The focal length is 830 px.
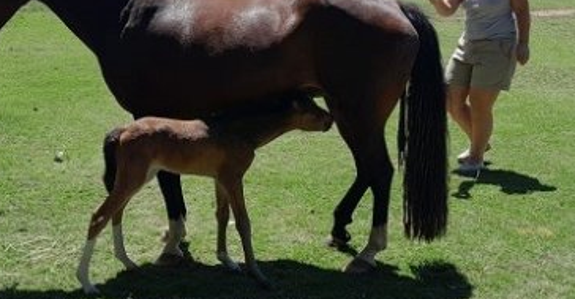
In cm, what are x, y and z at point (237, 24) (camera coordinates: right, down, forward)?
(-30, -75, 489)

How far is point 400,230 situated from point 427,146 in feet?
3.26

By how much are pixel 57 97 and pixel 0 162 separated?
114 inches

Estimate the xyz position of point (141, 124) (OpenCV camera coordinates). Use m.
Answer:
(-0.81, -0.14, 4.55)

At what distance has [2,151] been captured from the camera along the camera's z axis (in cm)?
768

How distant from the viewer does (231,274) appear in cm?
502

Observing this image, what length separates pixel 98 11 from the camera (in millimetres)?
5151

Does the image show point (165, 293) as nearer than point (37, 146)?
Yes

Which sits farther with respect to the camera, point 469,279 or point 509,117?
point 509,117

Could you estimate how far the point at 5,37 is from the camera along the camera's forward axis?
15769 millimetres

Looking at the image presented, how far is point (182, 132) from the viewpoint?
4.54 meters

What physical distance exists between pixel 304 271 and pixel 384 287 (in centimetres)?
53

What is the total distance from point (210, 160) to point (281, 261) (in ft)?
3.32

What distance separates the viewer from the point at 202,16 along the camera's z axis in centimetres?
498

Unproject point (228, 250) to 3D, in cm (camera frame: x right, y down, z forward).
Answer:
(-39, 66, 540)

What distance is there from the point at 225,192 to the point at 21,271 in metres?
1.36

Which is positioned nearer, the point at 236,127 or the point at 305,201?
the point at 236,127

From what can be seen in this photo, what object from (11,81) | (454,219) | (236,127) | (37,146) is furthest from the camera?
(11,81)

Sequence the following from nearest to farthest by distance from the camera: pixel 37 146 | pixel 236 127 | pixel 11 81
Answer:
1. pixel 236 127
2. pixel 37 146
3. pixel 11 81

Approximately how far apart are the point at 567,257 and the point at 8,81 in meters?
8.29

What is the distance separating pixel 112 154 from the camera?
470 centimetres

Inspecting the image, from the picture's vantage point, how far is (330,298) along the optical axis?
4.67 m

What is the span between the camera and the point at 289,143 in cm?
821
